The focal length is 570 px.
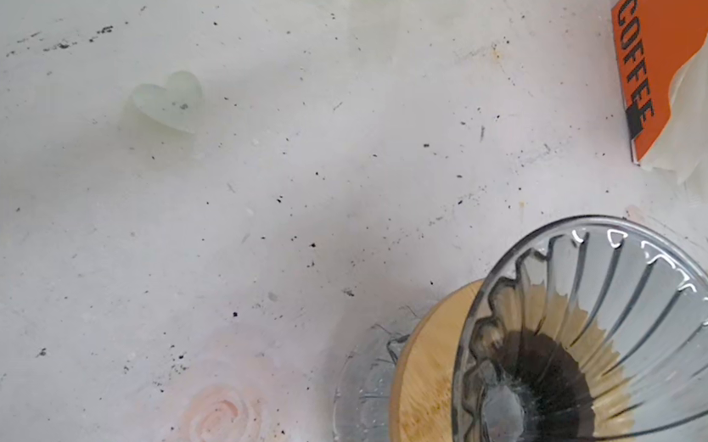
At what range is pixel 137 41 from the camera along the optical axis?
12.94 inches

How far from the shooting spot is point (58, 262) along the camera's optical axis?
0.949 ft

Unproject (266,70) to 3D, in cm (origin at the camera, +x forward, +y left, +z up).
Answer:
(34.2, 4.7, 8.0)

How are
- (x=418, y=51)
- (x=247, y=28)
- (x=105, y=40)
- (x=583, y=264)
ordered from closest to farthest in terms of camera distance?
(x=583, y=264)
(x=105, y=40)
(x=247, y=28)
(x=418, y=51)

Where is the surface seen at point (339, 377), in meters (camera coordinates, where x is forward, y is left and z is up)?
(0.303, 0.005, -0.076)

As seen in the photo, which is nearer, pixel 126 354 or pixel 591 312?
pixel 591 312

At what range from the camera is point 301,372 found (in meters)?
0.299

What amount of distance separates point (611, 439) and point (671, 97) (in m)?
0.244

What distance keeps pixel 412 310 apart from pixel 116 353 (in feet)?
0.473

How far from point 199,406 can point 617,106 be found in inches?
13.20

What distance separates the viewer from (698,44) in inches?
12.85

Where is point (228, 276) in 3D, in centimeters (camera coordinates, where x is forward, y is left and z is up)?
(30.4, 6.0, -2.6)

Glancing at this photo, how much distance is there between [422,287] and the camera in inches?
12.86

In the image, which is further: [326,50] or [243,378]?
[326,50]

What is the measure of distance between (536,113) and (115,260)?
0.267 metres

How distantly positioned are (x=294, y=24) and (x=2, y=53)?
0.143 metres

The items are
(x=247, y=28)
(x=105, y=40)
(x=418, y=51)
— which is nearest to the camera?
(x=105, y=40)

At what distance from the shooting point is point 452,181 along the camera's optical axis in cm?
35.1

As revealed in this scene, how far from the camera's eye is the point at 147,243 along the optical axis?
30.0 centimetres

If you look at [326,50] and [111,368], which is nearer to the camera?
[111,368]

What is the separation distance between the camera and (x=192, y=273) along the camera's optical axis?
30.1cm

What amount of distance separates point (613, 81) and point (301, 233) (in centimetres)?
26.4

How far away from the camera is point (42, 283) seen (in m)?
0.285
